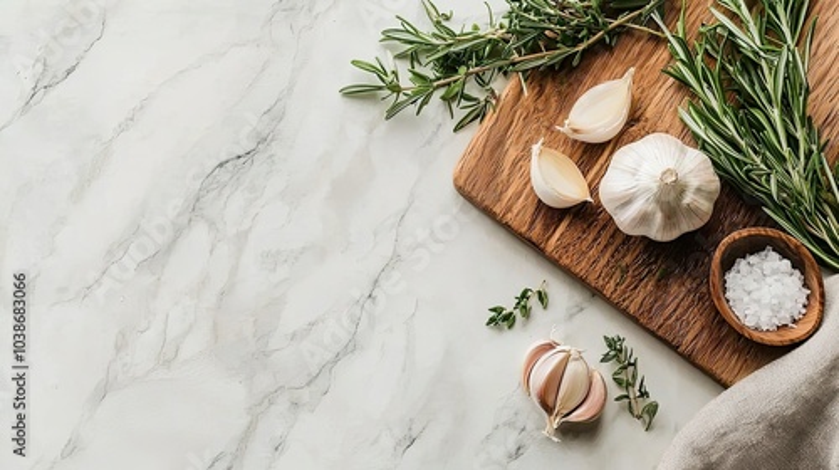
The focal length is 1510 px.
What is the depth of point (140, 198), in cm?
72.4
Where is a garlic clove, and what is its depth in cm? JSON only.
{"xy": [601, 111], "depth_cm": 70.1}
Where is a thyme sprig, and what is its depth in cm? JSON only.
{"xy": [630, 381], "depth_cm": 71.9}
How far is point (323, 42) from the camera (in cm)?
72.5
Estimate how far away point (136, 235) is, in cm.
72.4
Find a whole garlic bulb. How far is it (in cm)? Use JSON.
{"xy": [660, 188], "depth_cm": 67.4}
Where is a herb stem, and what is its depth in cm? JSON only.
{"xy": [539, 54], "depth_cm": 70.0}
